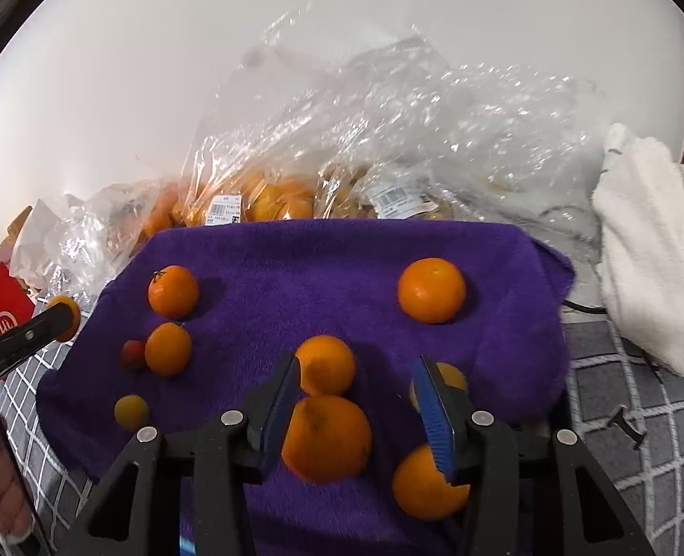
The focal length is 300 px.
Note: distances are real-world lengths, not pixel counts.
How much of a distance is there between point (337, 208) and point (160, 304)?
160 mm

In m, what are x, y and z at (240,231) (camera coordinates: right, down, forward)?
(-0.083, -0.038, 0.228)

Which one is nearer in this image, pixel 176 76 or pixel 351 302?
pixel 351 302

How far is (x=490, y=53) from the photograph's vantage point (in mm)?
216

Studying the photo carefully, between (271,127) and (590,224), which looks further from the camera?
(271,127)

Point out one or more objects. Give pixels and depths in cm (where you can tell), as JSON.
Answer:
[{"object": "red packet", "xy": [2, 306]}, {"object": "purple towel", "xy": [332, 267], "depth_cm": 21.3}, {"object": "white cloth", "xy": [658, 248]}]

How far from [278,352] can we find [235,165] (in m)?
0.230

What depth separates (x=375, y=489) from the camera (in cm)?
10.6

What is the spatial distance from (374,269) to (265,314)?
0.266 feet

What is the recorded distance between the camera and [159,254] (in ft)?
0.788

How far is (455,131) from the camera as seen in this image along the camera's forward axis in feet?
0.759

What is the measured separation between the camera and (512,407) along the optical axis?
108mm

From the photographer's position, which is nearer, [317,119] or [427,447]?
[427,447]

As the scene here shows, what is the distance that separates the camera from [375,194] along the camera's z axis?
0.229m

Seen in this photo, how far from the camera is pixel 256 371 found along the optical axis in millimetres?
166

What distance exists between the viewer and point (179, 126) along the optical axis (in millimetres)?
331

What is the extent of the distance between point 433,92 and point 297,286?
213mm

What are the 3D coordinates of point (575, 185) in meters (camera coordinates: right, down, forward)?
(0.225, -0.093, 0.211)
